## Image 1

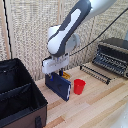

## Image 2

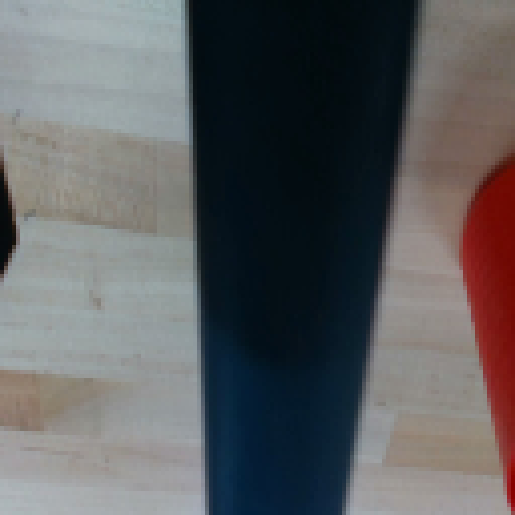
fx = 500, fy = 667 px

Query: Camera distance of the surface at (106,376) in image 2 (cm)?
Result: about 27.4cm
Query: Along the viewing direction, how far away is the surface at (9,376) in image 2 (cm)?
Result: about 27.4cm
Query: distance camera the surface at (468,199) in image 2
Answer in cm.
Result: about 21.9cm
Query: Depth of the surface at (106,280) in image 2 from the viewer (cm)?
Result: about 24.8cm
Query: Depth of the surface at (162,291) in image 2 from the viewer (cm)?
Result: about 25.0cm
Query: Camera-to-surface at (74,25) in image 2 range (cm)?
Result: about 19.8cm
